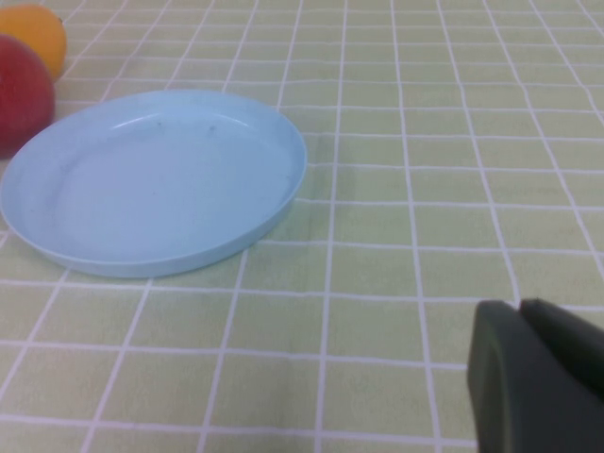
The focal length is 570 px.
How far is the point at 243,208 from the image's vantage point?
1.215 ft

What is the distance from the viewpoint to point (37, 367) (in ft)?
0.930

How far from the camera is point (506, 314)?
0.107 meters

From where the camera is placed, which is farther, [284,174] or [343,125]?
[343,125]

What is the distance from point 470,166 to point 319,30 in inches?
11.49

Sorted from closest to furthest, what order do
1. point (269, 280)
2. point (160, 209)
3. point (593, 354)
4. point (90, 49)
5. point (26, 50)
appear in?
point (593, 354) → point (269, 280) → point (160, 209) → point (26, 50) → point (90, 49)

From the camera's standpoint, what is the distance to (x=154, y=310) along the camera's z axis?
12.21 inches

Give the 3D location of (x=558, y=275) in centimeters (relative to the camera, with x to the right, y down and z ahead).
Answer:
(14.4, 2.0, 32.3)

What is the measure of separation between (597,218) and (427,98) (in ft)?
0.608

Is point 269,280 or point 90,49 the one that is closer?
point 269,280

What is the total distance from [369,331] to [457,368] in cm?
4.6

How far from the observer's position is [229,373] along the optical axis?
0.908 ft

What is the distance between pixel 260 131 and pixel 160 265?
0.528ft

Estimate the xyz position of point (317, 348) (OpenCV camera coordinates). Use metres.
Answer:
(0.009, 0.055, 0.287)

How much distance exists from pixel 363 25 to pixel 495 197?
1.068 ft

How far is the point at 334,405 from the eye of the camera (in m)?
0.262

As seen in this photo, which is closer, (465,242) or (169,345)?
(169,345)

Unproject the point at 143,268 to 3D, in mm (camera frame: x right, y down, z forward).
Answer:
(-85, 16, 313)

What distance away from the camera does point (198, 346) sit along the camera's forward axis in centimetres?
29.0

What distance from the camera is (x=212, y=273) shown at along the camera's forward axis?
1.083 ft

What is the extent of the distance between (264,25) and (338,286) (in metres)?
0.420

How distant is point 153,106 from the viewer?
0.458 m

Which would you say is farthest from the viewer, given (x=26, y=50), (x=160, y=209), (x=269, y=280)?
(x=26, y=50)
